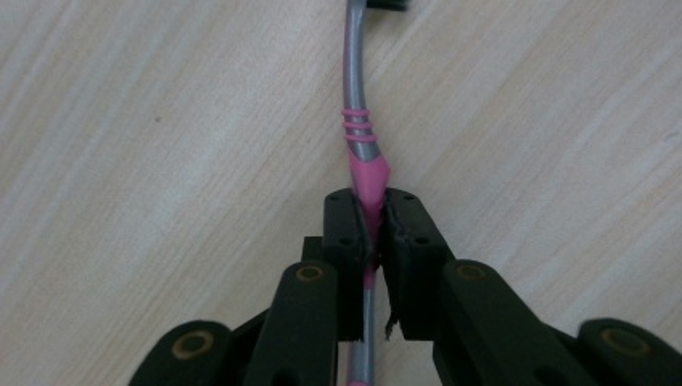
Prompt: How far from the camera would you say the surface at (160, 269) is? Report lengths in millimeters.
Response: 116 millimeters.

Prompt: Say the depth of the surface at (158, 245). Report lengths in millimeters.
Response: 115 millimeters.

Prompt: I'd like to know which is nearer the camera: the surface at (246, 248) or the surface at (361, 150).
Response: The surface at (361, 150).

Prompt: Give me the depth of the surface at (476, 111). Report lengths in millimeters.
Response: 108 millimeters.

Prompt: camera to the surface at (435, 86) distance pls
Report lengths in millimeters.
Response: 107 millimeters.

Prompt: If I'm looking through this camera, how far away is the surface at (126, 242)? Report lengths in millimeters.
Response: 115 millimeters.

